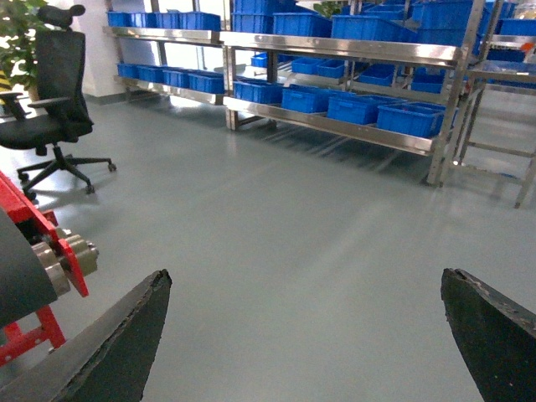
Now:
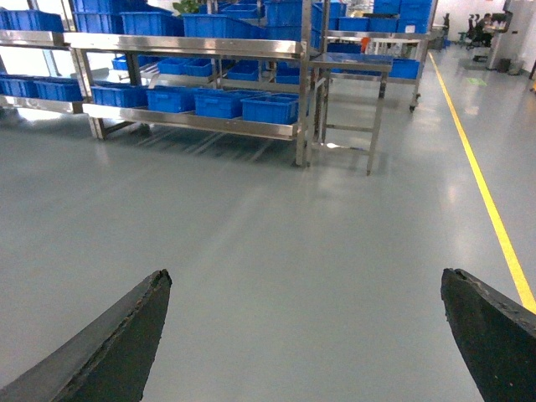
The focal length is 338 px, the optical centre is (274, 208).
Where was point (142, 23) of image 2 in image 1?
[292, 23]
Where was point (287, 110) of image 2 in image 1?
[429, 123]
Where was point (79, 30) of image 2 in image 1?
[233, 29]
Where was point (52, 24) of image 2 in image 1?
[212, 24]
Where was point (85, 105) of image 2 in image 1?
[225, 98]
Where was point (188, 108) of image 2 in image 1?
[320, 109]
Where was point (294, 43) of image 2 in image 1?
[453, 48]
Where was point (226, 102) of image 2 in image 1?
[361, 107]
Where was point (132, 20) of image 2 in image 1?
[283, 21]
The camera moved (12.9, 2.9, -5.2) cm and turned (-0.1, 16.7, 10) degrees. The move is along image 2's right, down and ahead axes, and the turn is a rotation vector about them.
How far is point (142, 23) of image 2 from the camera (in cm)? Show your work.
In image 1: (292, 23)
Lens distortion: small
Without the rotation = (292, 23) rotated by (0.1, -16.7, -10) degrees = (158, 23)
Disparity in x = 158 - 142 = 16 px
Pixels from centre = 158 - 274 = -116 px
Depth = (focal length × move right - pixels from centre × move ahead) / disparity = (338 × 12.9 - (-116) × (-5.2)) / 16 = (4360.2 - 603.2) / 16 = 3757 / 16 = 234.8 cm
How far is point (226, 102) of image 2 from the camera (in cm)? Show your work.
In image 1: (361, 107)
Lens distortion: small
Without the rotation = (361, 107) rotated by (0.1, -16.7, -10) degrees = (243, 104)
Disparity in x = 243 - 226 = 17 px
Pixels from centre = 243 - 274 = -31 px
Depth = (focal length × move right - pixels from centre × move ahead) / disparity = (338 × 12.9 - (-31) × (-5.2)) / 17 = (4360.2 - 161.2) / 17 = 4199 / 17 = 247.0 cm
